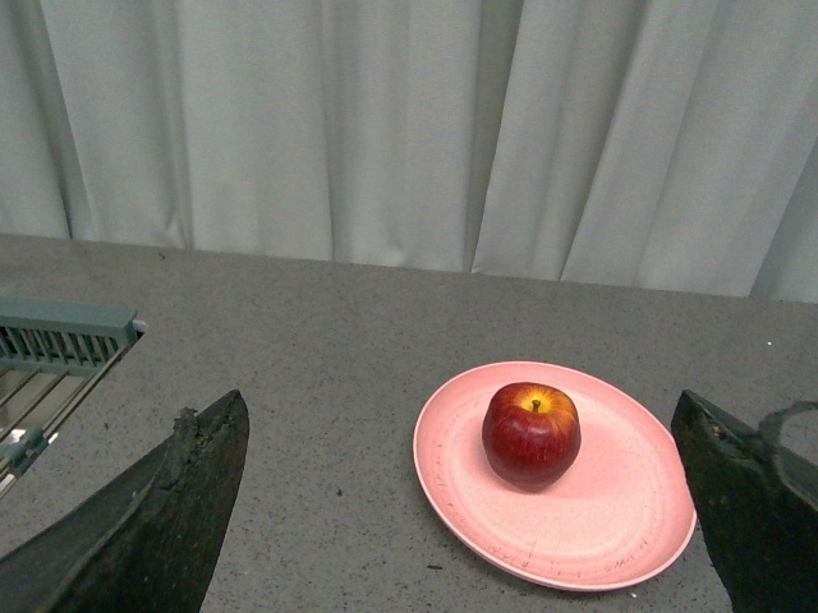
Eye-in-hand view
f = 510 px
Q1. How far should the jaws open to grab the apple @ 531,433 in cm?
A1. 7.4 centimetres

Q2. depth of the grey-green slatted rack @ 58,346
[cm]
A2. 62.5 centimetres

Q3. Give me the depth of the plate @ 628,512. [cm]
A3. 40.0 centimetres

